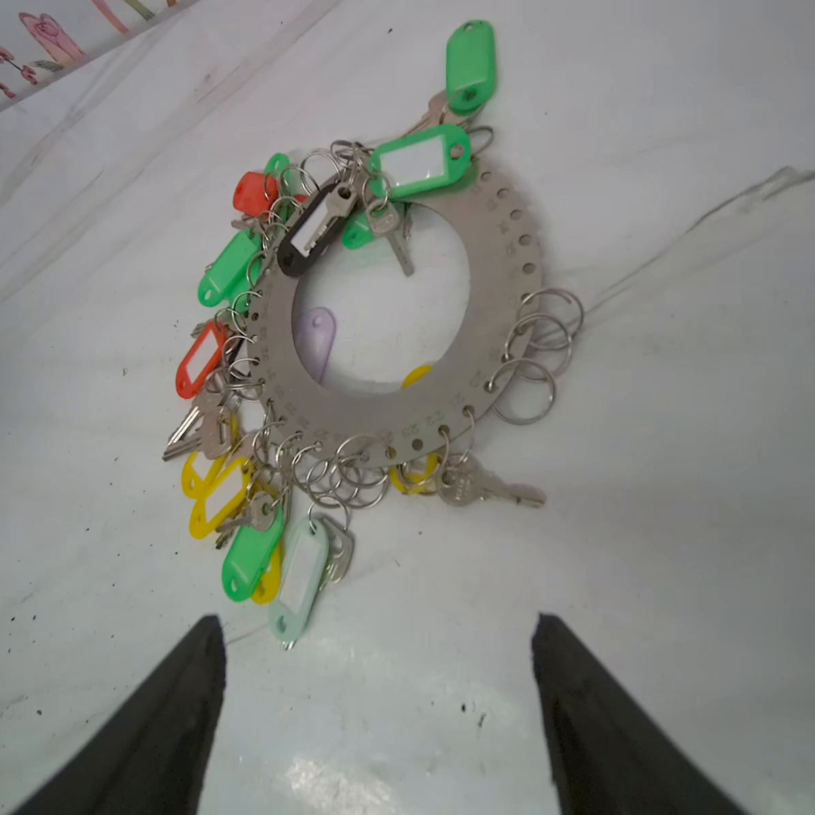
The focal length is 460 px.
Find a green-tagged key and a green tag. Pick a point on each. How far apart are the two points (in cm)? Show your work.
Green-tagged key: at (422, 162), depth ≈ 19.8 cm
Green tag: at (471, 46), depth ≈ 21.2 cm
Offset across the image ≈ 6.2 cm
Depth offset = 21.2 - 19.8 = 1.4 cm
Distance = √(offset across the image² + depth offset²) = √(6.2² + 1.4²) = 6.4 cm
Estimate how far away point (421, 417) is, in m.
0.179
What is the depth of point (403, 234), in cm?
21.0
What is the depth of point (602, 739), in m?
0.068
